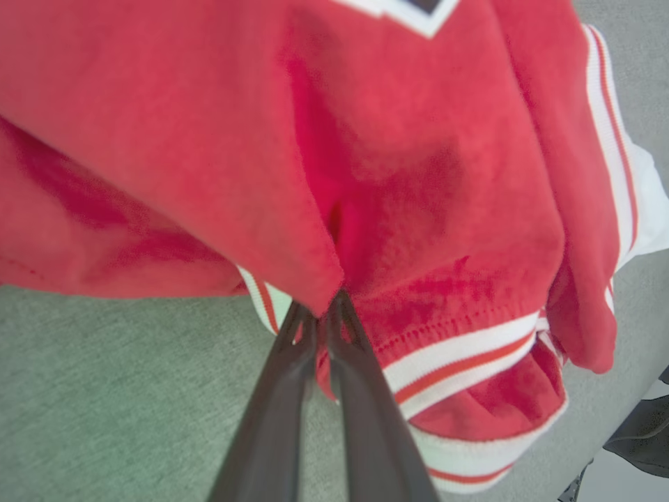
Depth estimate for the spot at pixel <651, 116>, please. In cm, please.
Depth: 26.9 cm.
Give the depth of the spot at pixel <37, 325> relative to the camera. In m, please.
Looks like 0.098 m.
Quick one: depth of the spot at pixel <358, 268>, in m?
Roughly 0.105 m.
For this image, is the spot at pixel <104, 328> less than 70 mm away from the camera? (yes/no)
no
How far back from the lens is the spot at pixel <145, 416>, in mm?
About 110 mm from the camera.
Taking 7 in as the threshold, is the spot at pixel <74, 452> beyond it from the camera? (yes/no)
no
